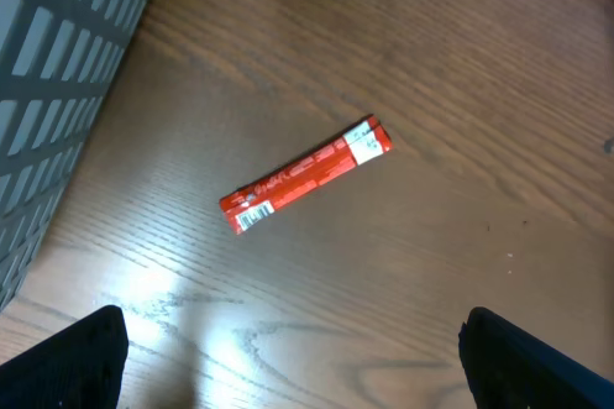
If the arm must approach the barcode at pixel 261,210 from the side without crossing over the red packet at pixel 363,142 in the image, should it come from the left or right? Left.
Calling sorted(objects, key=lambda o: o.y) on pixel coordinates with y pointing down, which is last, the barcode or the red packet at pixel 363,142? The barcode.
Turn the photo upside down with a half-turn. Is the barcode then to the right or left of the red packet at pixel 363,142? Right.
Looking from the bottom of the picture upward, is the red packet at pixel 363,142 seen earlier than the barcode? No.
